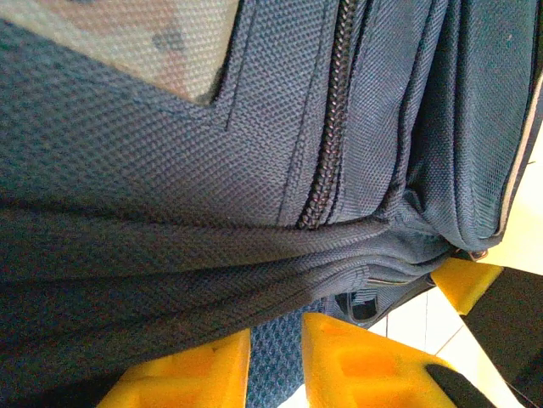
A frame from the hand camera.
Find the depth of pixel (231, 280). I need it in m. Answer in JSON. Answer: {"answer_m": 0.080}
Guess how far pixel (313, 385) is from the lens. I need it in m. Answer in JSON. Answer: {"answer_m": 0.072}
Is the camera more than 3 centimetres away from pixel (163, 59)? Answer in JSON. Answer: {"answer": true}
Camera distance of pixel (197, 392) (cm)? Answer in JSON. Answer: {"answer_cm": 5.7}
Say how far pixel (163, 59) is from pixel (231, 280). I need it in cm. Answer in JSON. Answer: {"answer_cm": 4.9}
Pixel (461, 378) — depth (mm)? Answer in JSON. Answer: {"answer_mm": 60}
